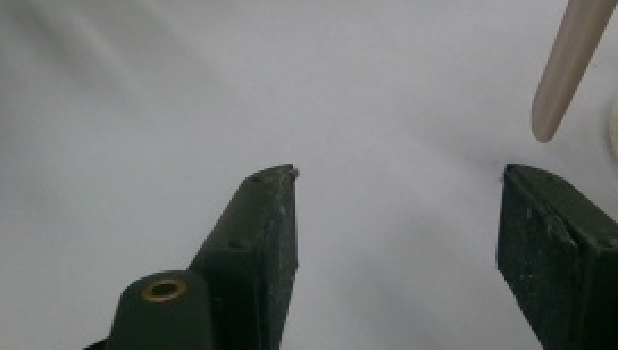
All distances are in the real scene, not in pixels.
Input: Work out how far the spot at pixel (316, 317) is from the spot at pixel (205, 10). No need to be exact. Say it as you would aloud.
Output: eighteen centimetres
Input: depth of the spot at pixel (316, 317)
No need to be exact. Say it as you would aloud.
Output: sixteen centimetres
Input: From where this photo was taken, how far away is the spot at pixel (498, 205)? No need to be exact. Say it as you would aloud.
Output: seventeen centimetres
